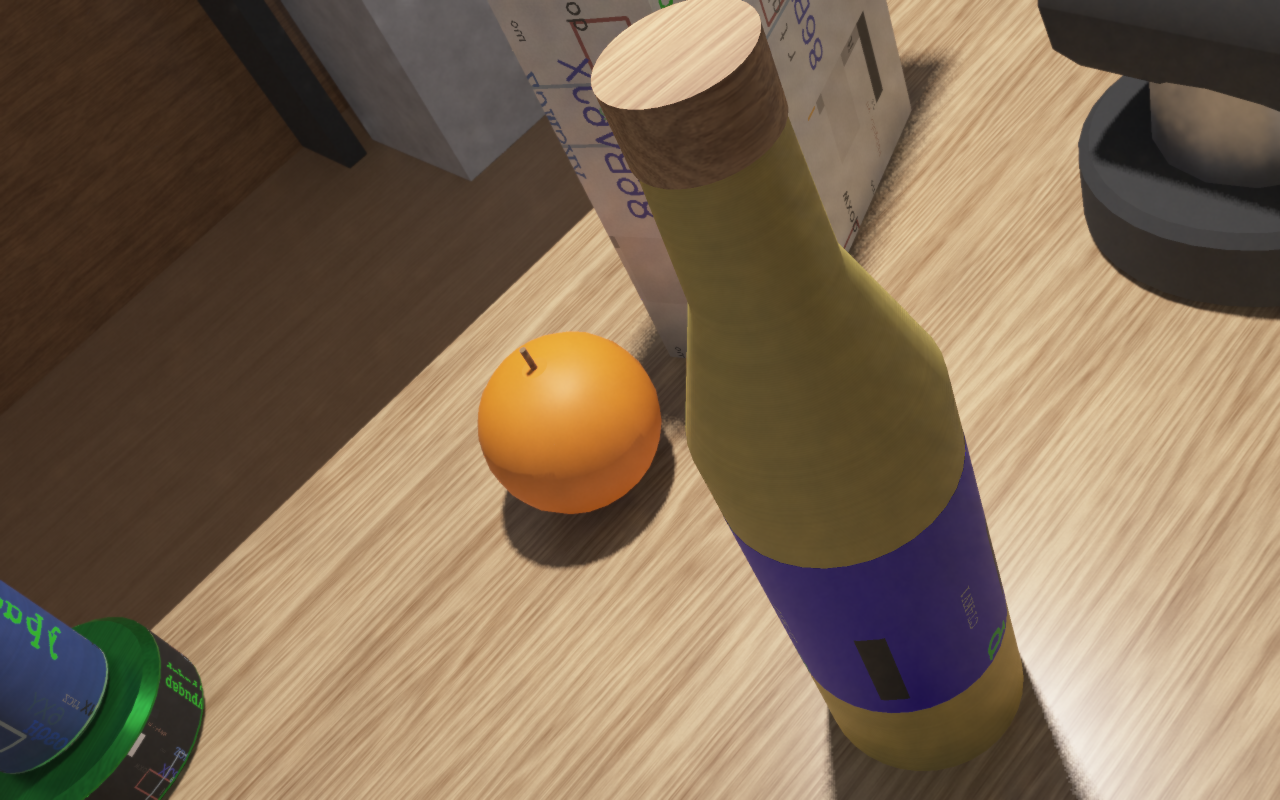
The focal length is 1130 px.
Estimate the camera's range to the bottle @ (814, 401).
About 22.1 cm.
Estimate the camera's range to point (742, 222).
About 19.6 cm.
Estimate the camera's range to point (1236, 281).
About 38.0 cm.
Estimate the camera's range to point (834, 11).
About 44.0 cm.
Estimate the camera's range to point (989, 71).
About 52.3 cm.
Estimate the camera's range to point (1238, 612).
About 32.7 cm.
